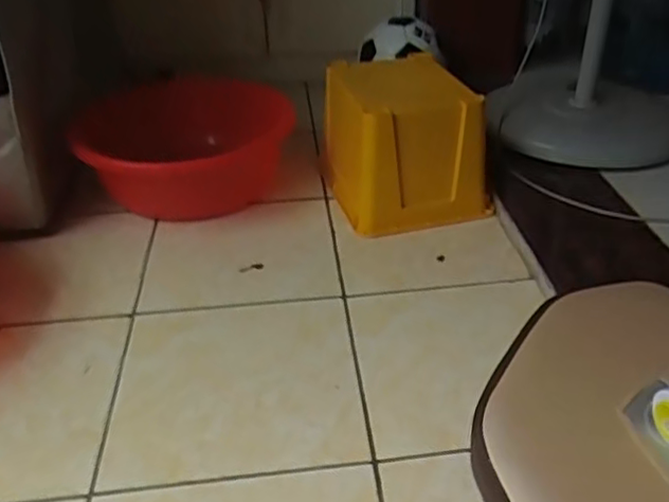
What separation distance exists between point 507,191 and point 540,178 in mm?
79

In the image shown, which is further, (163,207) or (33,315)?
(163,207)

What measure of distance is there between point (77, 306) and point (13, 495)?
0.284 meters

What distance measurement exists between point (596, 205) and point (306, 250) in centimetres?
48.2

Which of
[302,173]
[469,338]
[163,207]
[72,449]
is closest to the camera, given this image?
[72,449]

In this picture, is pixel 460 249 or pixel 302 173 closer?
pixel 460 249

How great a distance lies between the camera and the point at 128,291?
990mm

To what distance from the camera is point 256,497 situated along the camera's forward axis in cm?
69.9

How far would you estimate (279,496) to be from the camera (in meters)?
0.701

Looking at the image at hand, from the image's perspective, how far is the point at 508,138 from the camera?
4.105 feet

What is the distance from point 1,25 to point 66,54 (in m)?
0.107

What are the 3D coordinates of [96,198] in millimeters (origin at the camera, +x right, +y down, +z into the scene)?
(-415, -92, 1194)

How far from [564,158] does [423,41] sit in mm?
373

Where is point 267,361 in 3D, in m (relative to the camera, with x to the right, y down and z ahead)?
(-0.086, 0.142, 0.864)

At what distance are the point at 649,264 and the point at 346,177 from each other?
50.2 centimetres

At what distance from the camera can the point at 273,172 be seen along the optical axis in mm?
1204

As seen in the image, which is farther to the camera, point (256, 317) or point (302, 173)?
point (302, 173)

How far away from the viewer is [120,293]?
38.68 inches

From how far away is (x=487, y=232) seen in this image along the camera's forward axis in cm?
110.7

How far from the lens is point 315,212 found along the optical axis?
3.891 ft

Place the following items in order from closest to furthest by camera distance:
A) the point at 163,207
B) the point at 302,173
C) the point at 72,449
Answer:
the point at 72,449
the point at 163,207
the point at 302,173

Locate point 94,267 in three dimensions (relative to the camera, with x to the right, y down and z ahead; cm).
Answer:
(-35.8, 2.5, 102.3)

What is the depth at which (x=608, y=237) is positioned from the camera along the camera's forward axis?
1.024 m
